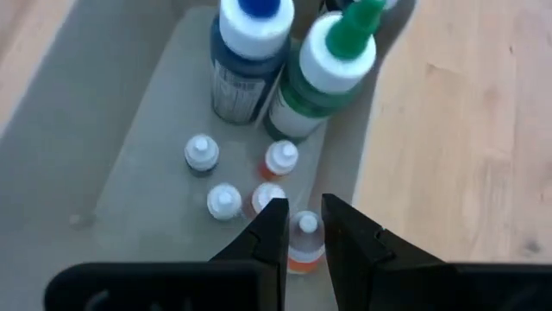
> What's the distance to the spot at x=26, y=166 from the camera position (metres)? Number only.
0.108
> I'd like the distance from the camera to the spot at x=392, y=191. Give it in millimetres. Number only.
206
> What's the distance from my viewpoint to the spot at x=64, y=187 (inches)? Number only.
5.2
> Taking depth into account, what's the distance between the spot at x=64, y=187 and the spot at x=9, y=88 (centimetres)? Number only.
8.5
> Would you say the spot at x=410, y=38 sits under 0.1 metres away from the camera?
no
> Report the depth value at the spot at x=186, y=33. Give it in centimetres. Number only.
19.3
